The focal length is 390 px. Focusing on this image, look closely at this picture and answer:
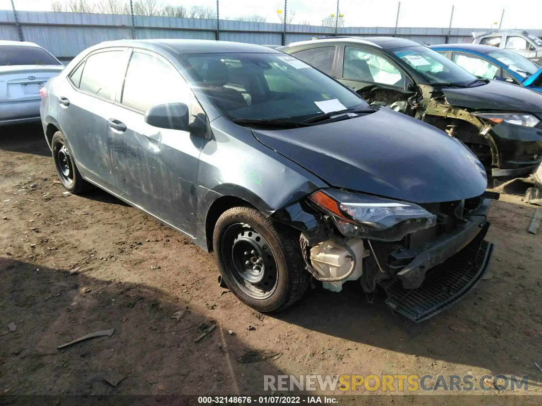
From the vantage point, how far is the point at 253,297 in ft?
8.99

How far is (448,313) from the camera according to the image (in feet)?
9.04

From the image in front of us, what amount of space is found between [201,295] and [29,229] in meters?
2.23

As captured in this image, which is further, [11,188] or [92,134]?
[11,188]

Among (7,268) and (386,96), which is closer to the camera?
(7,268)

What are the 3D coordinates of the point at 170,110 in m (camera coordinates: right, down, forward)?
(-0.70, -0.65, 2.70)

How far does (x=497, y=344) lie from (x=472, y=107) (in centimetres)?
331

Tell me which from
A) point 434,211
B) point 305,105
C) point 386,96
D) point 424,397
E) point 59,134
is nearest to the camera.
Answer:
point 424,397

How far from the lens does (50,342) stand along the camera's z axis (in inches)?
98.0

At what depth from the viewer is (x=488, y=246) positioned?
3070 millimetres

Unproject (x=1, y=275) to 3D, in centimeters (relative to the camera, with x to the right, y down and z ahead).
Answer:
(-221, 59, 319)

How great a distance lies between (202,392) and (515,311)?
2.22 m

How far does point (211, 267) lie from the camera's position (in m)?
3.32

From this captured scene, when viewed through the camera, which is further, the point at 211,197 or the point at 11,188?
the point at 11,188

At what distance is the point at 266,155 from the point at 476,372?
1788 millimetres

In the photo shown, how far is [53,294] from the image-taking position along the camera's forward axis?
2.95m

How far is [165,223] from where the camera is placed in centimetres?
326

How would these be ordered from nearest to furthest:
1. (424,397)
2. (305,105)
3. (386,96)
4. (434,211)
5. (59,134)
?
1. (424,397)
2. (434,211)
3. (305,105)
4. (59,134)
5. (386,96)

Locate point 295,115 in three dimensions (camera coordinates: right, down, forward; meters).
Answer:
(0.18, -0.66, 2.92)

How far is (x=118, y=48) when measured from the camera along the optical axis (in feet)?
12.0

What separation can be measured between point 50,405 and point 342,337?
1.72 metres

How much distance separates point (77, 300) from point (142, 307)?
52 cm

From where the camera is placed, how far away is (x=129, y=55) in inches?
137
